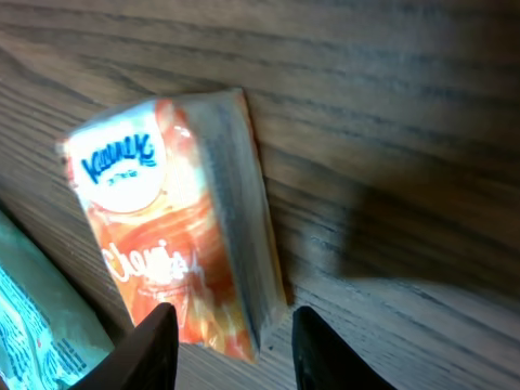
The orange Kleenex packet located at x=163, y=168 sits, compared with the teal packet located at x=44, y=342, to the right in the photo.
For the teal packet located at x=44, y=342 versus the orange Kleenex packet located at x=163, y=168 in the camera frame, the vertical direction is down.
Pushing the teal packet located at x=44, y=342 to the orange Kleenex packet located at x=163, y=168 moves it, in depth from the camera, closer
